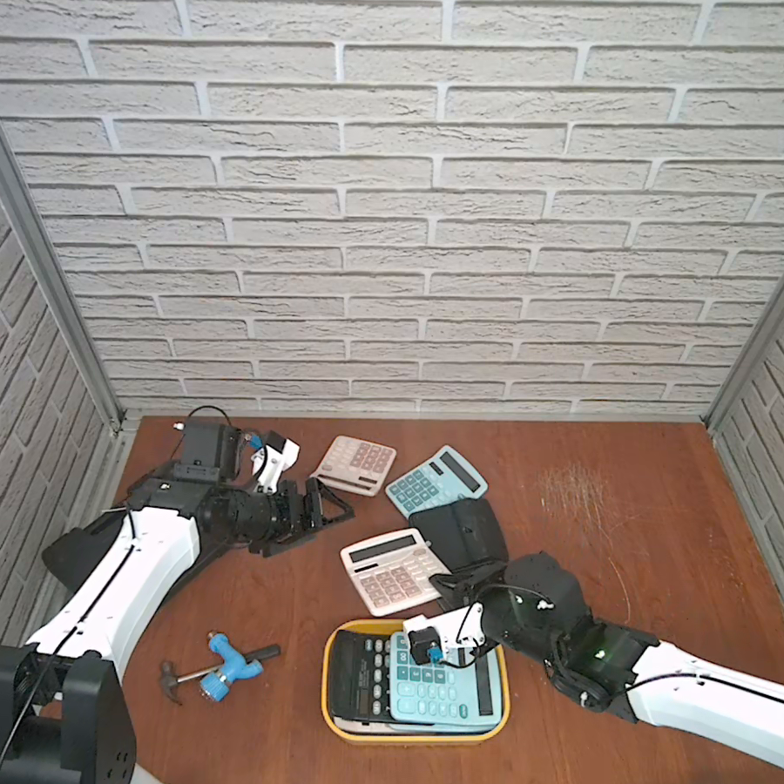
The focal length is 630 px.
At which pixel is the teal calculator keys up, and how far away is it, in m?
(446, 477), 1.104 m
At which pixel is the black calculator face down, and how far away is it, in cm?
(471, 532), 101.4 cm
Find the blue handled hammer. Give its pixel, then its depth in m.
(216, 683), 0.862 m
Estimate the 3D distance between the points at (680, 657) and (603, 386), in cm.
73.8
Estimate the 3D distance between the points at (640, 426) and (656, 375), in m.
0.10
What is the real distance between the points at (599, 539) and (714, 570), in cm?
18.5
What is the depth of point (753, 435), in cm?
115.0
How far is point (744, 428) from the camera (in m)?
1.19
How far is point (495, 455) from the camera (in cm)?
116.5
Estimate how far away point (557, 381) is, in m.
1.21
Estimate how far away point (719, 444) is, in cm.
127.1
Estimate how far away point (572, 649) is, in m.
0.63
